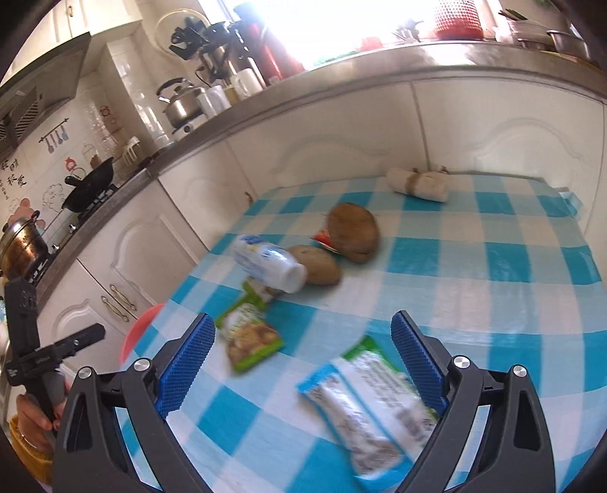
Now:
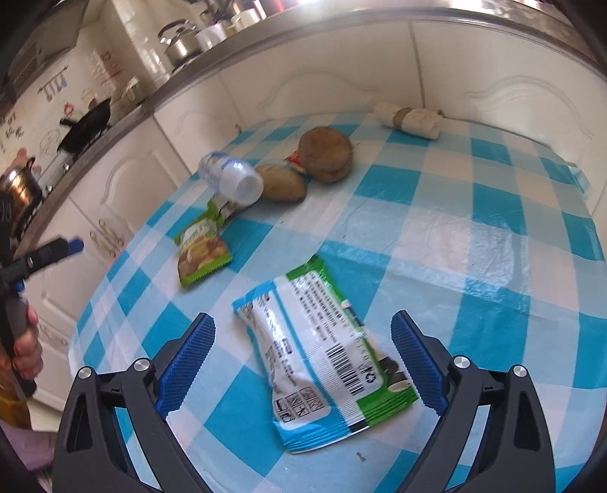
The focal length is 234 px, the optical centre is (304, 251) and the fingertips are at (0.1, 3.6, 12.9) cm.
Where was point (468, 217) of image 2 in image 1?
[486, 277]
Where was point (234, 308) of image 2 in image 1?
[300, 390]
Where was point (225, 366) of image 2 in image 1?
[301, 441]
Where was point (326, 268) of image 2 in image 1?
[377, 346]
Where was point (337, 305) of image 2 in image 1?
[396, 377]
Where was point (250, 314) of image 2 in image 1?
[320, 396]
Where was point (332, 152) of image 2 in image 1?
[361, 231]
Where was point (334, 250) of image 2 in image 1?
[379, 328]
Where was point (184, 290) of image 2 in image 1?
[238, 374]
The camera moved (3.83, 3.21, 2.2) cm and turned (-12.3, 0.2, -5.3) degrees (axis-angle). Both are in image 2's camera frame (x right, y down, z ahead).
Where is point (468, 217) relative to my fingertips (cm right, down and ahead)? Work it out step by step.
In image 1: (486, 277)
Lens distortion: too large to triangulate
Estimated depth ≈ 15.8 cm
Right of the camera ≈ 13.6 cm
Down from the camera ≈ -2.8 cm
Offset = (right, down, depth) - fingertips = (13.6, -2.8, 15.8) - (0.1, 3.6, 12.9) = (13.5, -6.4, 2.9) cm
Between the fingers? no
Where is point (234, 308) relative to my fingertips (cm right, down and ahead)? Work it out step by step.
In image 1: (300, 390)
Lens distortion: large, but it has little effect on this depth
Corrected for the turn = (300, 390) rotated by (12.3, -0.2, 5.3) degrees = (290, 328)
Parallax in x = 290 - 234 = 56 px
Pixels from centre = 290 - 304 = -14 px
Depth = (focal length * move right - pixels from centre * move ahead) / parallax = (234 * 3.83 - (-14) * 2.2) / 56 = (896.22 - (-30.8)) / 56 = 927.02 / 56 = 16.6 cm
Right of the camera ≈ -5.3 cm
Down from the camera ≈ 4.2 cm
Offset = (right, down, depth) - fingertips = (-5.3, 4.2, 16.6) - (0.1, 3.6, 12.9) = (-5.4, 0.6, 3.7) cm
Between the fingers? no
